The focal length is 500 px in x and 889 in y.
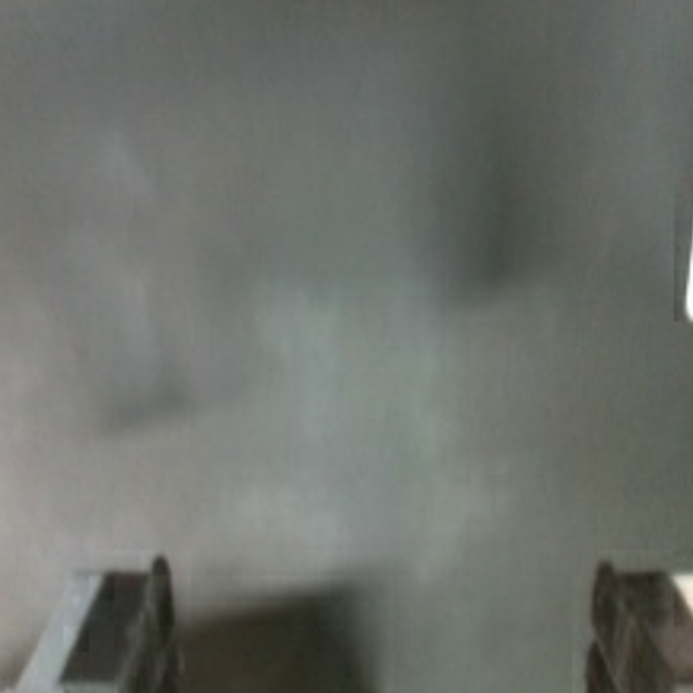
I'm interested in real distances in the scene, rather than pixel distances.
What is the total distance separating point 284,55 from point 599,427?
0.279 ft

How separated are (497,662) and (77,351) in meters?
0.106

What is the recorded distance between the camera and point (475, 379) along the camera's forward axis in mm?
107

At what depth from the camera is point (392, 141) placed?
0.295 ft

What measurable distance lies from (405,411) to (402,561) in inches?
0.90

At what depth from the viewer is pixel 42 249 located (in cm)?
8.4

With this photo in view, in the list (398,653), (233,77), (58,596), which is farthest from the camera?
(398,653)

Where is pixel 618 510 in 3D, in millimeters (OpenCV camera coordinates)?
(67, 23, 124)

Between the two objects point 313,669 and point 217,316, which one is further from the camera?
point 313,669

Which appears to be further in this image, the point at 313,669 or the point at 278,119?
the point at 313,669

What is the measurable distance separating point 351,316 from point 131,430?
43mm

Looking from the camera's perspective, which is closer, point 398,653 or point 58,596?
point 58,596

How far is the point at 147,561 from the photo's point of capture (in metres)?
0.104

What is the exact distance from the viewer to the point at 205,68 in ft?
0.267

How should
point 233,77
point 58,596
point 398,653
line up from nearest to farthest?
point 233,77, point 58,596, point 398,653

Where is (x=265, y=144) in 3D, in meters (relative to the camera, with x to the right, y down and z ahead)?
(-0.014, -0.020, 0.086)

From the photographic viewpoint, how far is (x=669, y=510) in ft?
0.419

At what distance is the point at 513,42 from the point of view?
89mm

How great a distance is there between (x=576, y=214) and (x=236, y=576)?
0.270 feet

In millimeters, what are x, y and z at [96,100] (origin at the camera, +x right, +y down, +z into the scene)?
(-39, -22, 80)

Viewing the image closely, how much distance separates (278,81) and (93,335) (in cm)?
4.1

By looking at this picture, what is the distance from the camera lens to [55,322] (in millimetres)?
88

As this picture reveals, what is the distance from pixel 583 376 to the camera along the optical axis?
0.366ft
